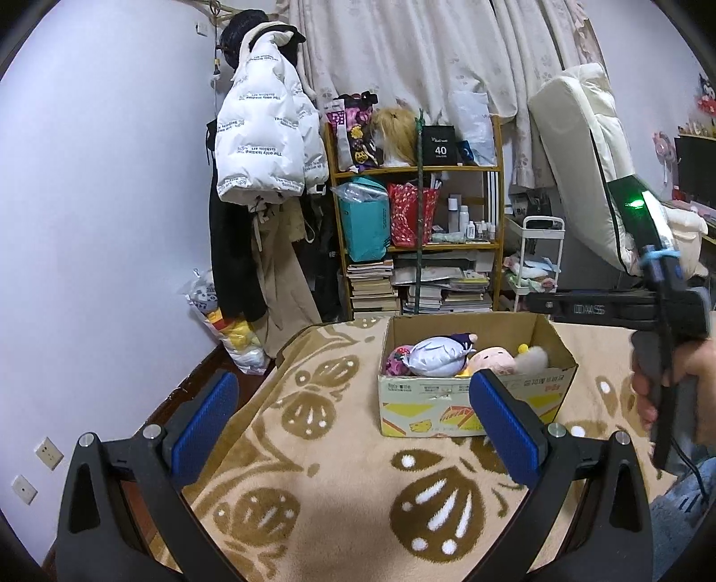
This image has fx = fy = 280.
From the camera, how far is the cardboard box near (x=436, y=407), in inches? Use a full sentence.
From where the picture was taken, the cardboard box near (x=436, y=407) is about 11.3 in away.
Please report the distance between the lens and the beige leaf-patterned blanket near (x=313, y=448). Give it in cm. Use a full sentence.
From where the picture was taken, the beige leaf-patterned blanket near (x=313, y=448) is about 33.8 cm away.
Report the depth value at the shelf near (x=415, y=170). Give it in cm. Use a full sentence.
The shelf near (x=415, y=170) has a depth from the camera of 97.1 cm.
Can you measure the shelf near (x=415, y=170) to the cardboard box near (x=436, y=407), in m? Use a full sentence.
The real-world distance between the shelf near (x=415, y=170) and the cardboard box near (x=436, y=407) is approximately 0.919 m.
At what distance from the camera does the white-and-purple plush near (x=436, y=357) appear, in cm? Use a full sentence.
Along the camera's viewing axis, the white-and-purple plush near (x=436, y=357) is 26.6 cm out.
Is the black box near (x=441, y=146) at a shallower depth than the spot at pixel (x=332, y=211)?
Yes
